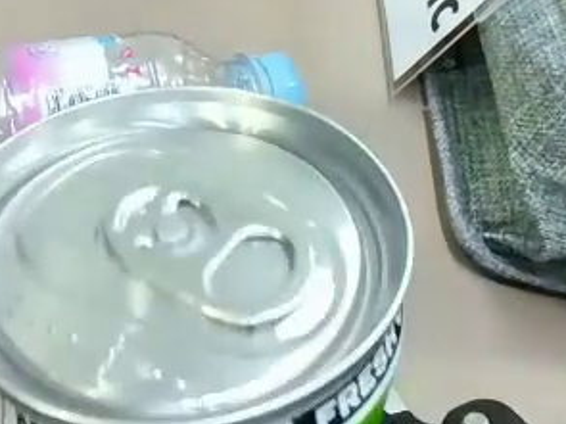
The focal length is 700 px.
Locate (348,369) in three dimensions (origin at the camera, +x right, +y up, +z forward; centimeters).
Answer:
(0.8, -1.9, 8.1)

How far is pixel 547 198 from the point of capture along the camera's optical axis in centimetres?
23.3

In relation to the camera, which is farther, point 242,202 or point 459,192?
point 459,192

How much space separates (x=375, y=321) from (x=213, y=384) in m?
0.021

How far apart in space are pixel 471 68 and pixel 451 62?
1.4 cm

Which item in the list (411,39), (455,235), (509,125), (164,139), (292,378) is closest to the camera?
(292,378)

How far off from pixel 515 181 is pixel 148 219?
18.3 cm

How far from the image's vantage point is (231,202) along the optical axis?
0.092 meters

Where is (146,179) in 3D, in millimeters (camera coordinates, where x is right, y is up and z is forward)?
(-19, 4, 94)

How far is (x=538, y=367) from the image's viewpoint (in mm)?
239

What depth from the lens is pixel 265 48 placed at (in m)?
0.291

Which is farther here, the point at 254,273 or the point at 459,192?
the point at 459,192

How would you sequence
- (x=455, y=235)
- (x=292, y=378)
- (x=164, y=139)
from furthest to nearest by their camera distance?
(x=455, y=235), (x=164, y=139), (x=292, y=378)

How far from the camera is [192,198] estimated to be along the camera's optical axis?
92 millimetres

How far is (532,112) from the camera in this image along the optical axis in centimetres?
22.7

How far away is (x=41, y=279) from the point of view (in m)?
0.085

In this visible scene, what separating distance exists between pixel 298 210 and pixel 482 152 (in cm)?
18.9

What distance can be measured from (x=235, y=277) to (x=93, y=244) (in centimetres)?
1.9

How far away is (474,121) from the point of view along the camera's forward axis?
0.901 ft

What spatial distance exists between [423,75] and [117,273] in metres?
0.248

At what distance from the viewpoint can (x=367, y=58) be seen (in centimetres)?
30.5

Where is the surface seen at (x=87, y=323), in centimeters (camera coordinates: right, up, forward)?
(-2.3, -1.4, 8.1)

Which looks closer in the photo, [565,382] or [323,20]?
[565,382]
